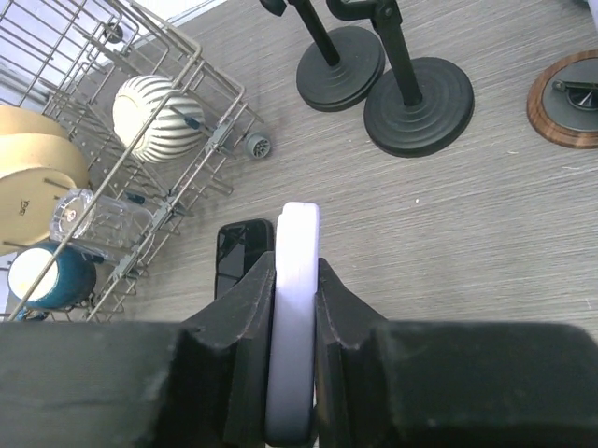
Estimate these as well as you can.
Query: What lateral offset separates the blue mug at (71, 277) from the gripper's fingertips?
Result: left 27.1cm
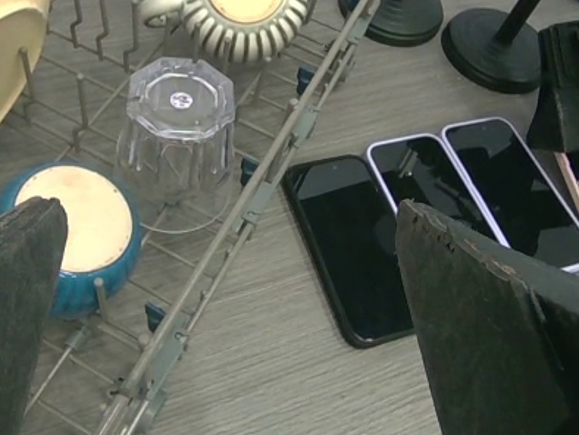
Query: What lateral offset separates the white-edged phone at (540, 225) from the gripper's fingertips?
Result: right 24.5cm
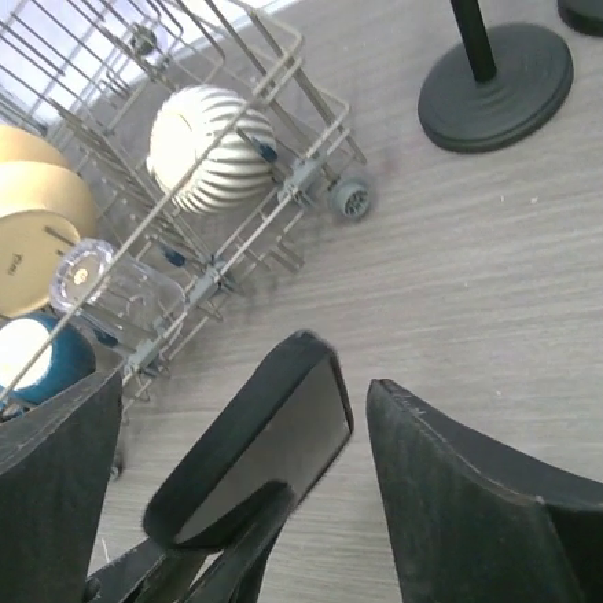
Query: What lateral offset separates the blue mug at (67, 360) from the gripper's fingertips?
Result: left 15.5cm
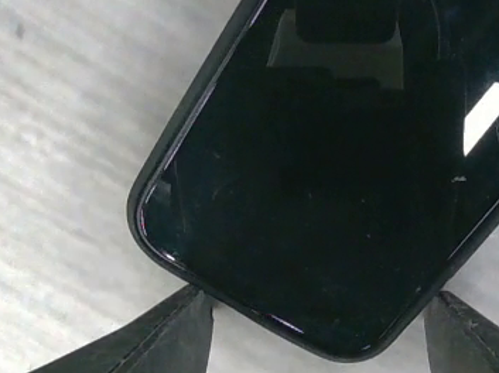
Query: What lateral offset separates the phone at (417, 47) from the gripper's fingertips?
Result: right 2.2cm
